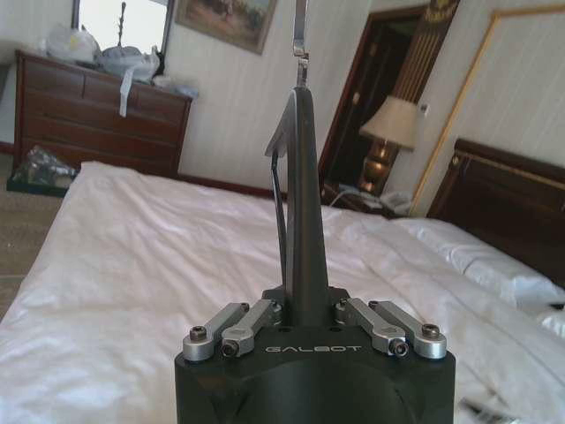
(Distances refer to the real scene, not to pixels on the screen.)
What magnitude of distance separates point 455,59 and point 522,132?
816 millimetres

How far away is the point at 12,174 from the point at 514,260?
3.21 metres

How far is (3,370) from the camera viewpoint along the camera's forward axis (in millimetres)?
533

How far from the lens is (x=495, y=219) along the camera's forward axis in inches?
78.44

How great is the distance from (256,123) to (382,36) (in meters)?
1.53

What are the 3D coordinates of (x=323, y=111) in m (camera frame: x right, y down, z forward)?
(0.421, -1.134, 3.774)

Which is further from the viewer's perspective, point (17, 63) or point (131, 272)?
point (17, 63)

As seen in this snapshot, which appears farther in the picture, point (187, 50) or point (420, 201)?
point (187, 50)

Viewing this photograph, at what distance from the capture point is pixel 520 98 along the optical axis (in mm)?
2006

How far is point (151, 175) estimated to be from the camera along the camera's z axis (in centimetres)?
290.8

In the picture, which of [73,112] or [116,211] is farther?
[73,112]

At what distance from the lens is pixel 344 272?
124.2 cm

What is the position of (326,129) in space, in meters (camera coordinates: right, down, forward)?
(0.462, -0.967, 3.875)

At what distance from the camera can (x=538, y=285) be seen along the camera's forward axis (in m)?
1.62

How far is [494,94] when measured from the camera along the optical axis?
2156 mm

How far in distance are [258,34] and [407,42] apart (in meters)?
1.43

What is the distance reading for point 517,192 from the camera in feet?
6.22

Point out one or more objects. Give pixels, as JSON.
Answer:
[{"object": "clothes hanger", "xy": [299, 222]}]
